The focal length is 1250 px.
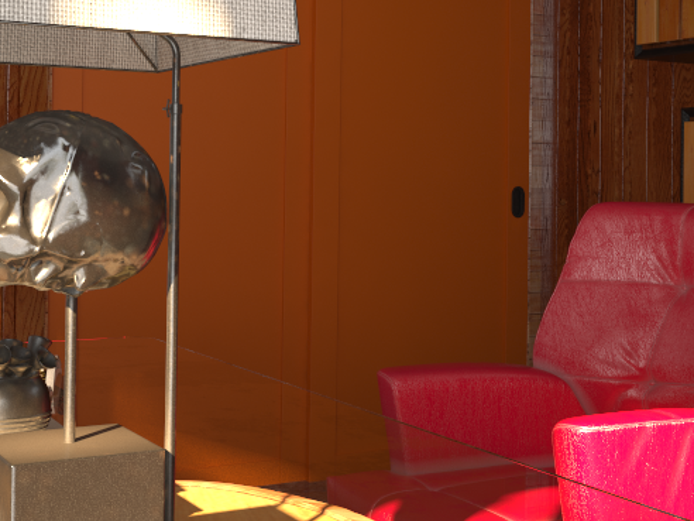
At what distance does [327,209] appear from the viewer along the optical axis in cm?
409

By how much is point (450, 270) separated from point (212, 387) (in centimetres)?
227

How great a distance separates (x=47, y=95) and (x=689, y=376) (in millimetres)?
2116

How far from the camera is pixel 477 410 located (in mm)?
2263

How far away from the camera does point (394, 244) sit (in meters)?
4.23

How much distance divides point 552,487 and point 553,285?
3.02 meters

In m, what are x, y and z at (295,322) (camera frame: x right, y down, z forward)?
(-0.17, 0.20, 4.10)

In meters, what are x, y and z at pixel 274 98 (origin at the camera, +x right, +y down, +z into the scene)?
(-0.23, -0.52, 4.03)

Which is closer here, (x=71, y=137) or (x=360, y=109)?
(x=71, y=137)

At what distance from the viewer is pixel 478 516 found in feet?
4.44

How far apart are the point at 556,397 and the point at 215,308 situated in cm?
183

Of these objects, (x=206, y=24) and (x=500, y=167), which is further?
(x=500, y=167)

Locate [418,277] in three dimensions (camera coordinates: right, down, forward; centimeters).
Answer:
(24, 6, 429)

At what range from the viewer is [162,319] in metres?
3.90

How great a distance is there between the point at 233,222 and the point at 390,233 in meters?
0.56

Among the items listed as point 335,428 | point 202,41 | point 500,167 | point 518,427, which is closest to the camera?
point 202,41

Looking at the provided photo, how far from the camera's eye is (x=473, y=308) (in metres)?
4.40

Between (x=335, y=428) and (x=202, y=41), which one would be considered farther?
(x=335, y=428)

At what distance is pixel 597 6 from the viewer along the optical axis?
4186 mm

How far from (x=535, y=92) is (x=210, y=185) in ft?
4.18

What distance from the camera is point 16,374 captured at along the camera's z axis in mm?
1353

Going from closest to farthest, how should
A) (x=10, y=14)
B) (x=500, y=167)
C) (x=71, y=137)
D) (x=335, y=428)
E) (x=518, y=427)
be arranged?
(x=10, y=14) < (x=71, y=137) < (x=335, y=428) < (x=518, y=427) < (x=500, y=167)

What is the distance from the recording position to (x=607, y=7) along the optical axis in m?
4.14
